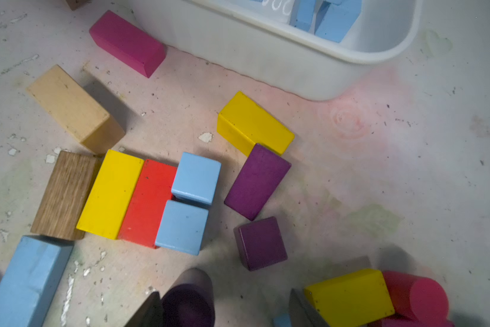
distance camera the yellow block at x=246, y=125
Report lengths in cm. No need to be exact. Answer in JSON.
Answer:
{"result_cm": 16}
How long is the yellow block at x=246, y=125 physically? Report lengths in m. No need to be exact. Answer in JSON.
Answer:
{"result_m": 0.06}
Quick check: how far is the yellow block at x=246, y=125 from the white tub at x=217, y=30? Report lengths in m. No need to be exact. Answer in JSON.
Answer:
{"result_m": 0.07}
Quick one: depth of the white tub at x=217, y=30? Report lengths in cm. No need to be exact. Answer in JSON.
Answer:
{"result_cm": 15}
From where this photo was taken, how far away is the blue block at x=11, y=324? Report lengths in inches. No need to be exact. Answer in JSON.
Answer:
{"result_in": 5}
